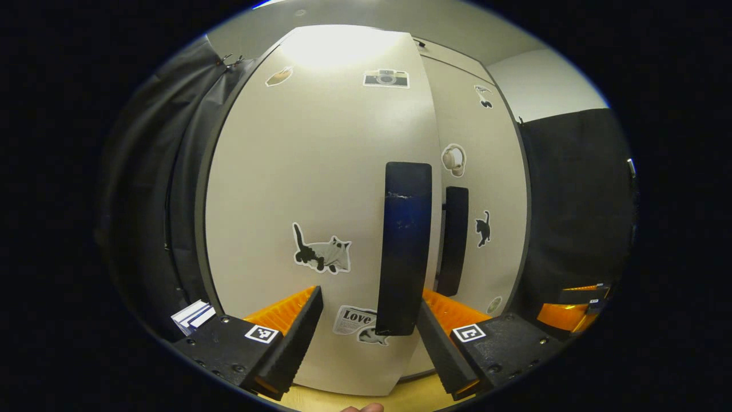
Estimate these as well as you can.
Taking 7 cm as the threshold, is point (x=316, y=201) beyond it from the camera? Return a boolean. True
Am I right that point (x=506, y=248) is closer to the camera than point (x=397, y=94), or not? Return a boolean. False
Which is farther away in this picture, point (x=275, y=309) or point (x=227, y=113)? Point (x=227, y=113)
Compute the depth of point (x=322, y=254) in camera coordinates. 14.7 cm
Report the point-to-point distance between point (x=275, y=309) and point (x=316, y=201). 10.1 cm
